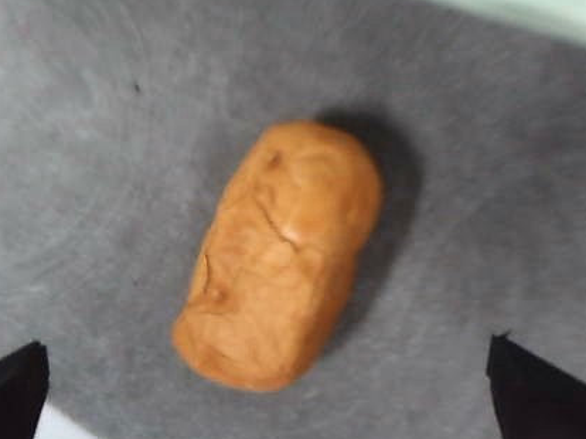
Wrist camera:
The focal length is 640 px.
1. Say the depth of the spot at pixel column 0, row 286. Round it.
Around 29 centimetres.
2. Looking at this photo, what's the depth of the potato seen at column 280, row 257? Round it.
Roughly 19 centimetres from the viewpoint.
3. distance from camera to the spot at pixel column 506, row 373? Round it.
11 centimetres, roughly.
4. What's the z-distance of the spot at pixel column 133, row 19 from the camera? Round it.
Estimated at 27 centimetres.
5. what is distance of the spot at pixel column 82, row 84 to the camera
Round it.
Looks like 27 centimetres.
